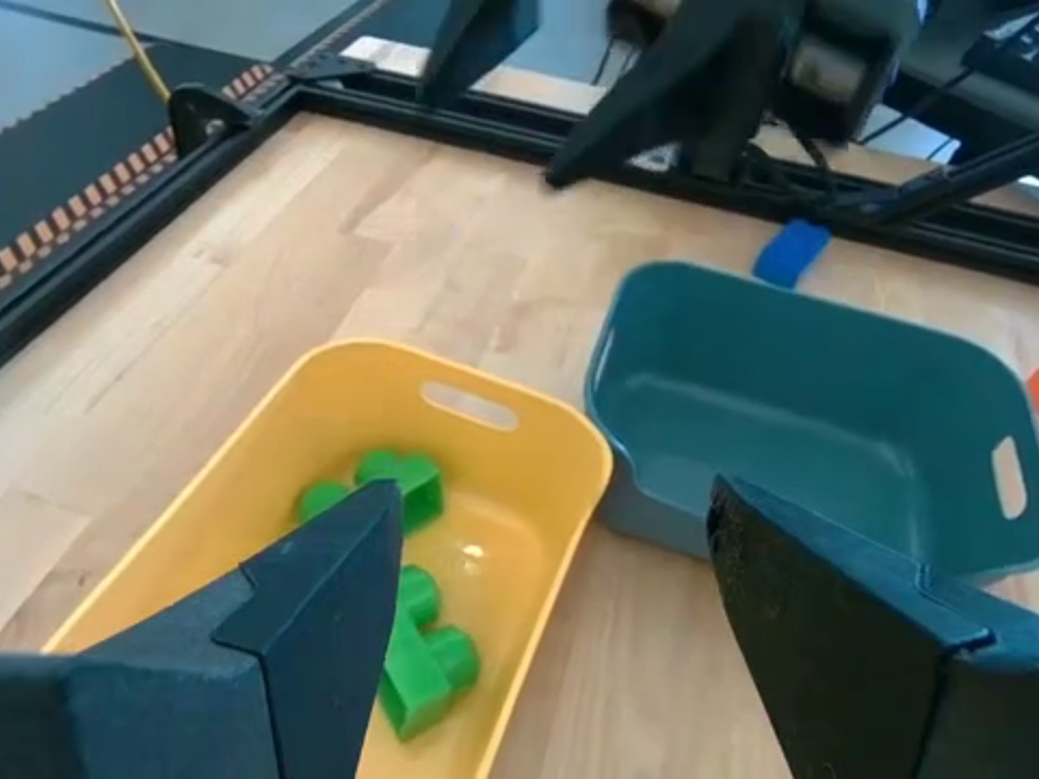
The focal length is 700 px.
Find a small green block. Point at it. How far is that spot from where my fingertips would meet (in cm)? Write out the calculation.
Where the fingertips would meet: pixel (555, 518), depth ~ 11.0 cm
Small green block: pixel (421, 477), depth ~ 33.3 cm
Forward = object depth - fingertip depth = 33.3 - 11.0 = 22.3 cm
Right of the fingertips ~ -4.3 cm
Down from the fingertips ~ 1.9 cm
Total distance = sqrt(forward**2 + right**2 + down**2) = sqrt(22.3**2 + (-4.3)**2 + 1.9**2) = 22.8 cm
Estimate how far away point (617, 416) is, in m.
0.41
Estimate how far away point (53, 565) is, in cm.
32.2
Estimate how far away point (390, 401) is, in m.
0.34
